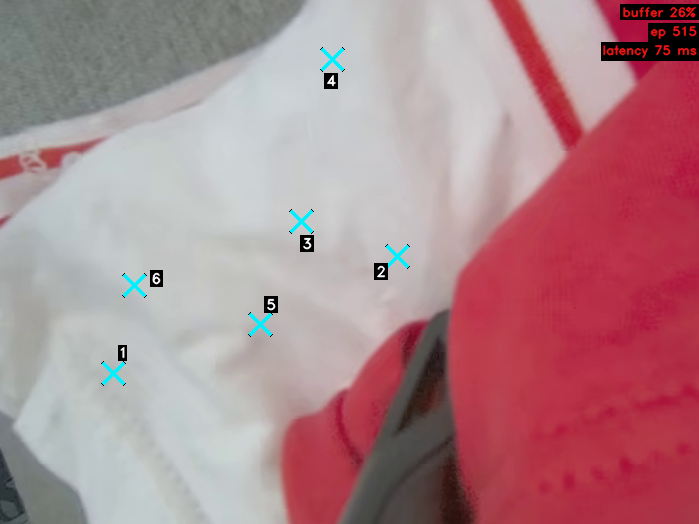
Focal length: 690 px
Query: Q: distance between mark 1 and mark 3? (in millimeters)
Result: 50
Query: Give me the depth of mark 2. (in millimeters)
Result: 120
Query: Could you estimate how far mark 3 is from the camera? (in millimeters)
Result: 127
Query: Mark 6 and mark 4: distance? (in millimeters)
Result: 58
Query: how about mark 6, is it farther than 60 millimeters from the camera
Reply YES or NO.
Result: YES.
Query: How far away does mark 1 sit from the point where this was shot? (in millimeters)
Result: 143
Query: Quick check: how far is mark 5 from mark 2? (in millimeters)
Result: 29
